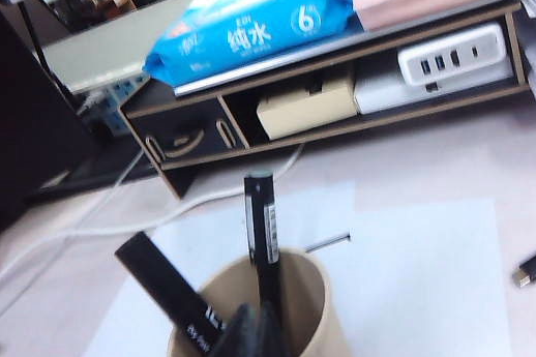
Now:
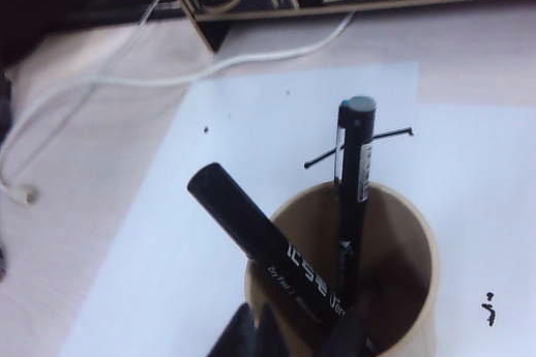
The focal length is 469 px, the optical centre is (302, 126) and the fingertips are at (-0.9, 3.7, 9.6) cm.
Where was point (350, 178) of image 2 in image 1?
[260, 243]
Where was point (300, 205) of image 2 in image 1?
[223, 280]
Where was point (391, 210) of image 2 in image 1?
[304, 274]
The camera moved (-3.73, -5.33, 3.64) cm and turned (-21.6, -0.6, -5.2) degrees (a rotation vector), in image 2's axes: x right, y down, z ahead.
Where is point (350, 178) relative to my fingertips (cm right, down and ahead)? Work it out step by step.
Match in image 1: (260, 243)
Lens distortion: small
Corrected for the turn = (260, 243) rotated by (21.6, 0.6, 5.2) degrees = (264, 60)
Shift in y = 60 - 178 = -118 px
Pixels from centre = 60 - 126 = -66 px
Depth = (focal length * move down - pixels from centre * move ahead) / shift = (469 * (-5.33) - (-66) * 3.64) / (-118) = (-2499.77 - (-240.24)) / (-118) = -2259.53 / (-118) = 19.1 cm
Right of the camera = (x - centre x) * depth / focal length = (350 - 302) * 19.1 / 469 = 2.0 cm
Down from the camera = (y - centre y) * depth / focal length = (178 - 126) * 19.1 / 469 = 2.1 cm
Offset = (right, down, depth) - fingertips = (2.0, 2.1, 19.1) - (-0.9, 3.7, 9.6) = (2.9, -1.6, 9.5) cm
Would the fingertips close on that exact spot? no
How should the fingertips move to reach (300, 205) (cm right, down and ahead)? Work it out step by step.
Match in image 1: (223, 280)
Lens distortion: small
Corrected for the turn = (223, 280) rotated by (21.6, 0.6, 5.2) degrees = (226, 91)
Shift in y = 91 - 205 = -114 px
Pixels from centre = 91 - 126 = -35 px
Depth = (focal length * move down - pixels from centre * move ahead) / shift = (469 * (-5.33) - (-35) * 3.64) / (-114) = (-2499.77 - (-127.4)) / (-114) = -2372.37 / (-114) = 20.8 cm
Right of the camera = (x - centre x) * depth / focal length = (300 - 302) * 20.8 / 469 = -0.1 cm
Down from the camera = (y - centre y) * depth / focal length = (205 - 126) * 20.8 / 469 = 3.5 cm
Offset = (right, down, depth) - fingertips = (-0.1, 3.5, 20.8) - (-0.9, 3.7, 9.6) = (0.8, -0.2, 11.2) cm
Would the fingertips close on that exact spot? no
